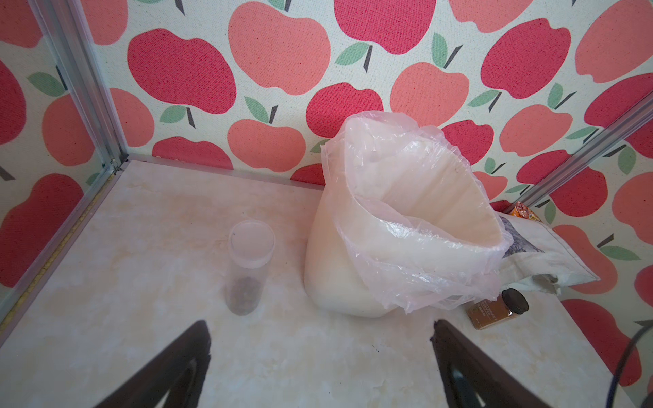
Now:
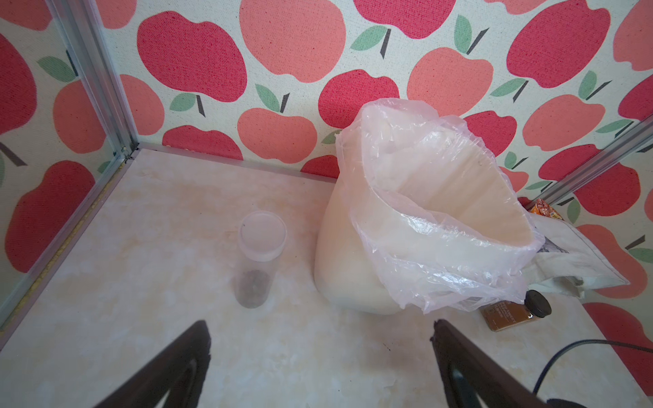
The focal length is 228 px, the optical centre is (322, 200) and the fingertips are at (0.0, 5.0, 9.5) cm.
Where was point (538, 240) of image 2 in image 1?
[507, 241]
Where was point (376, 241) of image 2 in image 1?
[359, 246]
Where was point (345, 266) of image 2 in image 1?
[333, 271]
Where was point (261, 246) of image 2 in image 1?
[251, 253]
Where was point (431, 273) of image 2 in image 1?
[409, 274]
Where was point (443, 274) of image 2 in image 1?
[421, 275]
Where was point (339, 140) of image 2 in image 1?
[325, 151]
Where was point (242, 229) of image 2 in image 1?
[232, 237]
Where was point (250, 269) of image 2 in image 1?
[240, 276]
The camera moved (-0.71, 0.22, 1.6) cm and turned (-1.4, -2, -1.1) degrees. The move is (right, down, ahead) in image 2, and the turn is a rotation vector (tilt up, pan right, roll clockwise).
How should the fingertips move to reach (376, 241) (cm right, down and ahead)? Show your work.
Match in image 1: (359, 246)
Lens distortion: small
Corrected for the turn = (359, 246) rotated by (1.4, 2, 1.1) degrees = (366, 241)
Parallax in x = 366 − 376 = -10 px
Pixels from centre = 366 − 322 = 44 px
Depth = (focal length × move right − pixels from centre × move ahead) / parallax = (228 × (-0.71) − 44 × 1.6) / (-10) = (-161.88 − 70.4) / (-10) = -232.28 / (-10) = 23.2 cm
Right of the camera ≈ 5.6 cm
Down from the camera ≈ 4.0 cm
From the fingertips = (right, down, depth) − fingertips = (5.6, 4.0, 23.2) − (0.0, 5.0, 9.5) = (5.6, -1.0, 13.7) cm
Between the fingers? no
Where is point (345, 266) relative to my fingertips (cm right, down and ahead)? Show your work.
Match in image 1: (333, 271)
Lens distortion: small
Corrected for the turn = (333, 271) rotated by (1.4, 2, 1.1) degrees = (340, 265)
Parallax in x = 340 − 345 = -5 px, too small to triangulate
Estimated depth ≈ 30.5 cm
Right of the camera ≈ 3.2 cm
Down from the camera ≈ 8.4 cm
From the fingertips = (right, down, depth) − fingertips = (3.2, 8.4, 30.5) − (0.0, 5.0, 9.5) = (3.2, 3.4, 21.0) cm
Between the fingers? no
